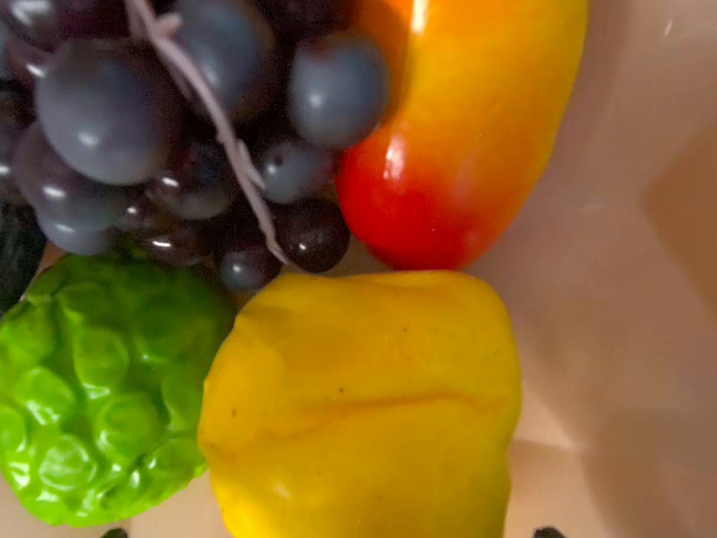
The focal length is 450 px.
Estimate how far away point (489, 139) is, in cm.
8.4
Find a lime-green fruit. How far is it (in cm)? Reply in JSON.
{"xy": [102, 351], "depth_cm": 9.9}
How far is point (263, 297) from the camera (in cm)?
9.8
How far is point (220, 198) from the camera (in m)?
0.082
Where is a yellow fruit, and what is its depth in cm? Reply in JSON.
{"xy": [364, 390], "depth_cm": 8.3}
